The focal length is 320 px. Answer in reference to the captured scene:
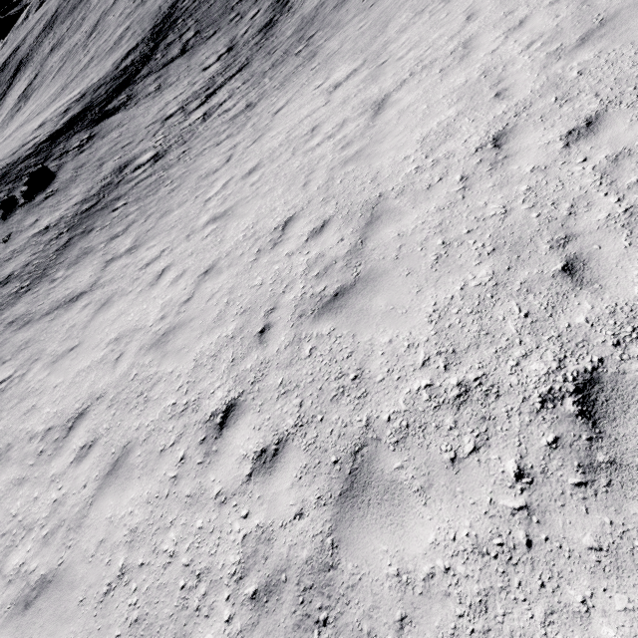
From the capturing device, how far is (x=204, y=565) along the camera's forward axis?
3486 mm

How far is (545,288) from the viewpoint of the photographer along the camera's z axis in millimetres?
3340

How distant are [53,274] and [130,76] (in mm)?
22947

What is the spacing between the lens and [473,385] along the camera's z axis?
3182mm

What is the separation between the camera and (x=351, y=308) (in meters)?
4.64

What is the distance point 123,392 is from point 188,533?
11.7 ft

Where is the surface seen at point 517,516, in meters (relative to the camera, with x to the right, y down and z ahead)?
(1.54, 1.53, 2.47)

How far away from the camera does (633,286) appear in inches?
115

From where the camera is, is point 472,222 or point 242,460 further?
point 472,222

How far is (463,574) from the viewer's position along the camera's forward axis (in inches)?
96.3

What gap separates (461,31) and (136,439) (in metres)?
11.3

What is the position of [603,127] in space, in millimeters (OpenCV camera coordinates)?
(3645, -2458, 4086)

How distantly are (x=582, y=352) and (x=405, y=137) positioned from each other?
5.56m

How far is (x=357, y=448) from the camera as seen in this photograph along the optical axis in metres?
3.44

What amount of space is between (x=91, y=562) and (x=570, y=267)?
6.84m

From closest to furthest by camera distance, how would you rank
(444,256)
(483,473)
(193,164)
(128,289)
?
(483,473)
(444,256)
(128,289)
(193,164)

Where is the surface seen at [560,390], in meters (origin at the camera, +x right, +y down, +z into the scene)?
(2.10, 0.62, 2.78)

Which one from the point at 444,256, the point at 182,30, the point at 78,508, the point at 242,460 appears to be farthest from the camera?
the point at 182,30

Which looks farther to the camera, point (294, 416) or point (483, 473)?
point (294, 416)

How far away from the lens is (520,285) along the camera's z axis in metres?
3.50

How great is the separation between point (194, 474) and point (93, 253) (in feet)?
38.9

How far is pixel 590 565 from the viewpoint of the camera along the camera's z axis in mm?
2141

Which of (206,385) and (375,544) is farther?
(206,385)
